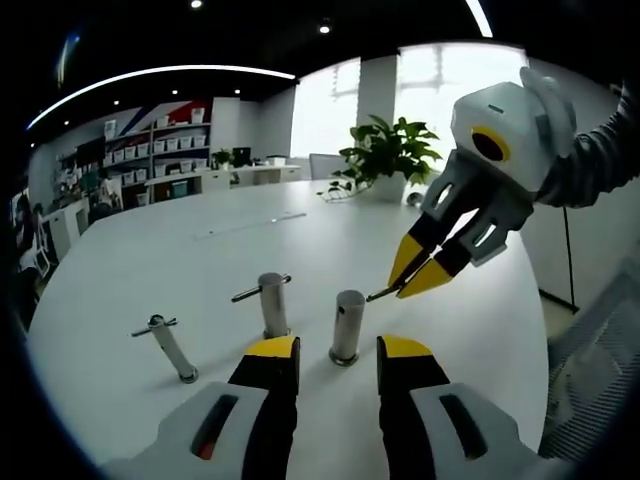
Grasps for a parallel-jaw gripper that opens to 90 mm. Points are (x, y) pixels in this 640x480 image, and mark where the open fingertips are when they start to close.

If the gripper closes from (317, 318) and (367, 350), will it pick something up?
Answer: Yes

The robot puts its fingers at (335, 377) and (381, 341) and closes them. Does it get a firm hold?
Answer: No

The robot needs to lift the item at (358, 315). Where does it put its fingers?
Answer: [[311, 339], [377, 320]]

